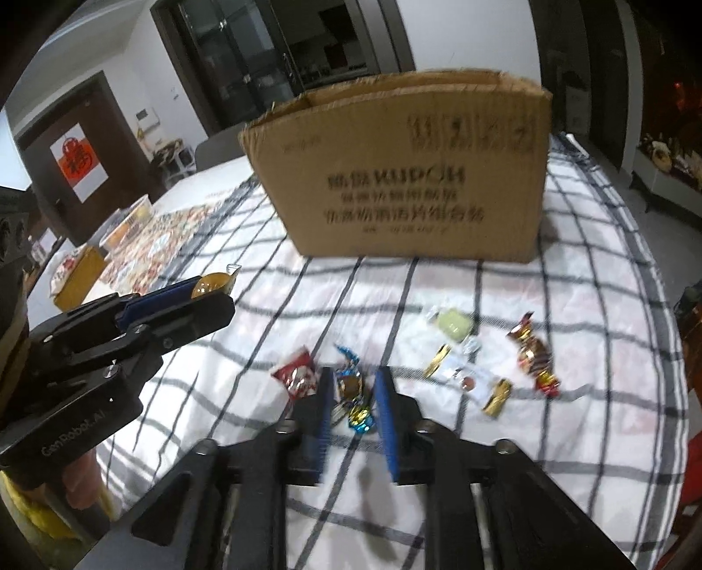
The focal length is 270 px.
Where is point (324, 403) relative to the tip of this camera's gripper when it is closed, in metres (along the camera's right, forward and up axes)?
(-0.013, -0.035, -0.001)

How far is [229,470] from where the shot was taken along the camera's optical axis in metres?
0.063

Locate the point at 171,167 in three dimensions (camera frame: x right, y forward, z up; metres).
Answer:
(-1.515, 1.651, 1.115)

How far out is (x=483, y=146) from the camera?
138mm

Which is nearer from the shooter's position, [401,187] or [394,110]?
[394,110]

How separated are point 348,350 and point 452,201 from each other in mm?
136

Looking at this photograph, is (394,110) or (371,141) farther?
(371,141)

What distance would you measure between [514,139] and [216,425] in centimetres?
30.8

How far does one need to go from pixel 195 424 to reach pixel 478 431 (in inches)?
8.96

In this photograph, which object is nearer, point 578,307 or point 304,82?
point 578,307

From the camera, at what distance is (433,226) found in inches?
8.17

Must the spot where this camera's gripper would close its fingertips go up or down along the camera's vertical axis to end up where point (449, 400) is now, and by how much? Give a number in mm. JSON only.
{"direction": "down", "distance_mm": 28}

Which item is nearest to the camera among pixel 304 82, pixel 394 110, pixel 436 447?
pixel 436 447

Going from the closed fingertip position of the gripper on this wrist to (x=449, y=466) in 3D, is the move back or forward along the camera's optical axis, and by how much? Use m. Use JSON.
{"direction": "back", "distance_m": 0.069}

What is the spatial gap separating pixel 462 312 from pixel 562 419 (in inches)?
4.46

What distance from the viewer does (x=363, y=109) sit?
0.140 m

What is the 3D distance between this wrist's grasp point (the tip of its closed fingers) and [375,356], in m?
0.070

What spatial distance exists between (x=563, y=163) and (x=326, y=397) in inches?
18.85

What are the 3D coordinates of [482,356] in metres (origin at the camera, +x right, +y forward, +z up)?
(0.089, 0.173, -0.038)

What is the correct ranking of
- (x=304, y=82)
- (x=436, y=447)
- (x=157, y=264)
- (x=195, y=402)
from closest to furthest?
(x=436, y=447), (x=195, y=402), (x=157, y=264), (x=304, y=82)

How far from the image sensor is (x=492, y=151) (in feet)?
0.453

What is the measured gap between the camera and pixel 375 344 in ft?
0.667

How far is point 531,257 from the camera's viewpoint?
21.0 cm

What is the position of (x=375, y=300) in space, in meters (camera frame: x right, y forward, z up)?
(0.018, 0.230, 0.001)

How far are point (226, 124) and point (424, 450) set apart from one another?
7.557 ft

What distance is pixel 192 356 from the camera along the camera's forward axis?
24.9 centimetres

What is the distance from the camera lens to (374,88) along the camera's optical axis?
23.1 centimetres
